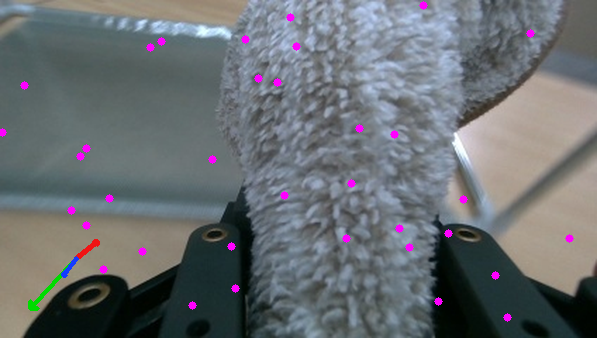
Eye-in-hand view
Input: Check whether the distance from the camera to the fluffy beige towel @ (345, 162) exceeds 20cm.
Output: nope
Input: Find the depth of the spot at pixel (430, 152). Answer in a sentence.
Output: Its depth is about 6.7cm.
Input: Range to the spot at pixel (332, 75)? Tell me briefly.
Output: Estimated at 6.8cm.
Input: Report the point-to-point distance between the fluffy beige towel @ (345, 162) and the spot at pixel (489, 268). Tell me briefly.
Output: Just about 3.6cm.
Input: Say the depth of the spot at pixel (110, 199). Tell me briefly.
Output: Close to 20.9cm.
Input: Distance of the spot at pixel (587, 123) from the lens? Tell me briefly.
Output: 31.7cm from the camera.
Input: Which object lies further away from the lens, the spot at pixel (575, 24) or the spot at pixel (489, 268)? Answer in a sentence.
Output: My answer is the spot at pixel (575, 24).
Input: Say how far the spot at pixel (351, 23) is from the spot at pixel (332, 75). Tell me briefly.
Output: About 1.3cm, straight-line.
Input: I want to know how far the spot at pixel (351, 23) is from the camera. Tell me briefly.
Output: 7.0cm or so.
